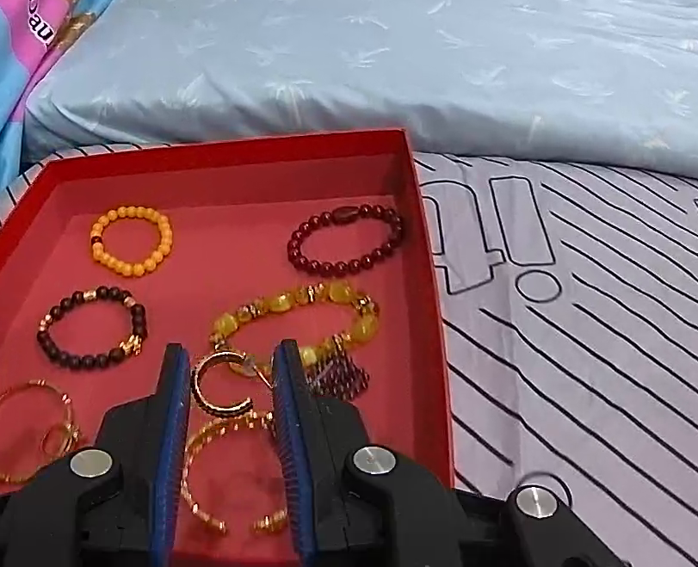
Question: Which one is farther, camera-wise: point [457, 58] or point [302, 208]? Reply in plain English.
Answer: Of point [457, 58] and point [302, 208], the camera is farther from point [457, 58].

Question: Which one is farther, camera-wise: point [501, 452] or point [447, 502]? Reply in plain English.
Answer: Of point [501, 452] and point [447, 502], the camera is farther from point [501, 452].

Question: Which one is farther, camera-wise: point [127, 290] or point [628, 409]? Reply in plain English.
Answer: Of point [127, 290] and point [628, 409], the camera is farther from point [127, 290].

Question: How much distance separates the camera from point [620, 489]? Reply in plain English.
Answer: The depth of point [620, 489] is 0.196 m.

